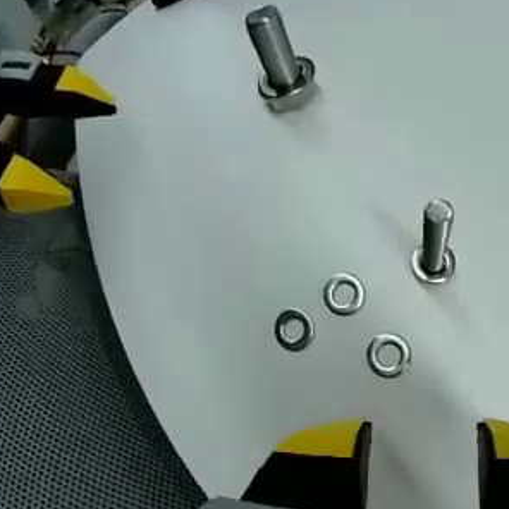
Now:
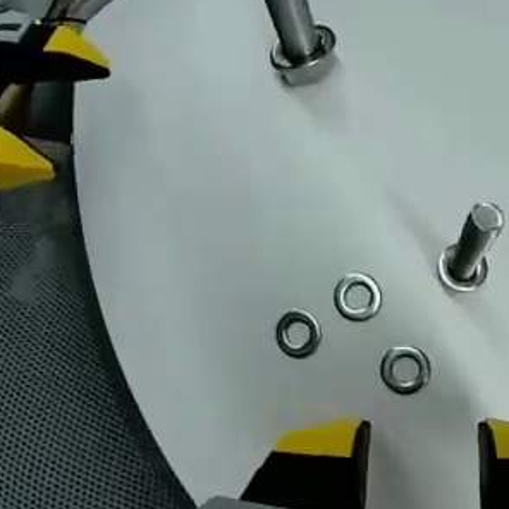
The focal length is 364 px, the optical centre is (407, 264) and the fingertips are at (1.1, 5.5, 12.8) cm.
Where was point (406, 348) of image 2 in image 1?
[388, 336]
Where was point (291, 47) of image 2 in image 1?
[276, 78]
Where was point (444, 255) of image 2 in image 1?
[416, 253]
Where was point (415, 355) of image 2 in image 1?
[396, 342]
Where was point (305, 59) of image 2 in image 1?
[288, 88]
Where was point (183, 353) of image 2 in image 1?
[191, 354]
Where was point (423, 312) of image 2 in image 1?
[401, 304]
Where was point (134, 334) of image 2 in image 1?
[146, 342]
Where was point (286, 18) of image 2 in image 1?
[270, 53]
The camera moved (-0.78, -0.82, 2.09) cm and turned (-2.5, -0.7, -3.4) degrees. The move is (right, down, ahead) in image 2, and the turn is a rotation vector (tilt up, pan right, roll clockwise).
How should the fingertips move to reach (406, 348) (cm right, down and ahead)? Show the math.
In image 1: (388, 336)
Lens distortion: small
With the camera's turn undone = (388, 336) rotated by (2.5, 0.7, 3.4) degrees = (389, 318)
Disparity in y = 318 - 348 = -30 px
Pixels from centre = 318 - 264 = 54 px
Depth = (focal length * move down - pixels from centre * move ahead) / disparity = (364 * (-0.82) - 54 * 2.09) / (-30) = (-298.48 - 112.86) / (-30) = -411.34 / (-30) = 13.7 cm
Right of the camera = (x - centre x) * depth / focal length = (406 - 407) * 13.7 / 364 = 0.0 cm
Down from the camera = (y - centre y) * depth / focal length = (348 - 264) * 13.7 / 364 = 3.2 cm
Offset = (right, down, depth) - fingertips = (0.0, 3.2, 13.7) - (1.1, 5.5, 12.8) = (-1.1, -2.3, 0.9) cm
Is that point where the fingertips would close? no
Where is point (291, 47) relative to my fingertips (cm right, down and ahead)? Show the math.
In image 1: (276, 78)
Lens distortion: too large to triangulate
Depth ≈ 15.4 cm
Right of the camera ≈ -5.9 cm
Down from the camera ≈ -11.0 cm
Offset = (right, down, depth) - fingertips = (-5.9, -11.0, 15.4) - (1.1, 5.5, 12.8) = (-7.0, -16.5, 2.6) cm
Is that point where the fingertips would close? no
